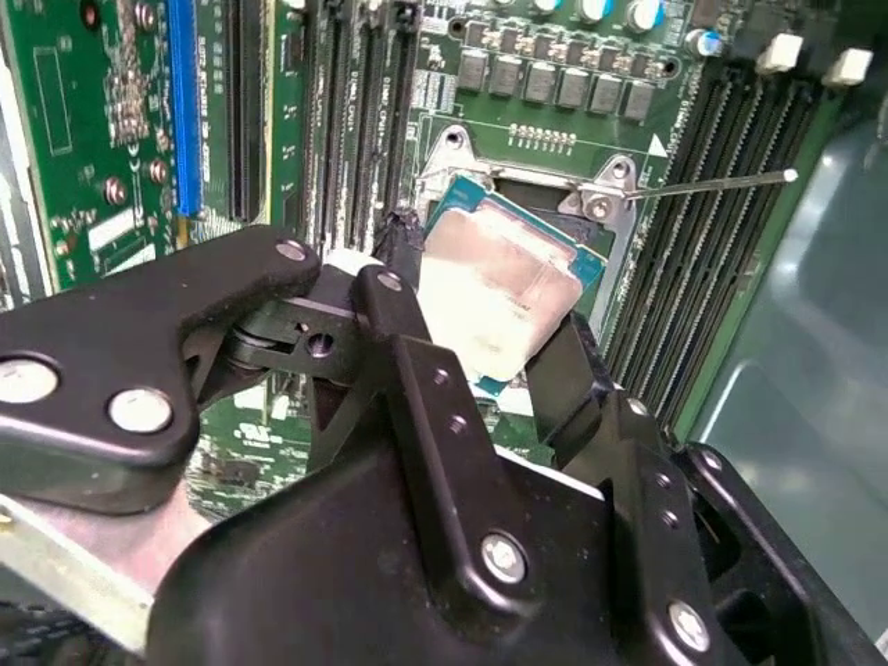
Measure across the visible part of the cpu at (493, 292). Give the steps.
Physical size ≈ 4.3 cm
Edge pixels: (424, 248), (554, 331)
Size in the image = √((554 - 424)² + (331 - 248)²) = 154 px
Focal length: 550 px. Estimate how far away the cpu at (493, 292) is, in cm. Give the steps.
Distance from the camera = focal length × physical size / size in the image = 550 × 4.3 / 154 = 15.4 cm
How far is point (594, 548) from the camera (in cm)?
8.1
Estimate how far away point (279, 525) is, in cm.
6.1
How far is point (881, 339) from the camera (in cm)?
14.9
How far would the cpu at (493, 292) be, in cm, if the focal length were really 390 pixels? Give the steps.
Distance from the camera = focal length × physical size / size in the image = 390 × 4.3 / 154 = 10.9 cm
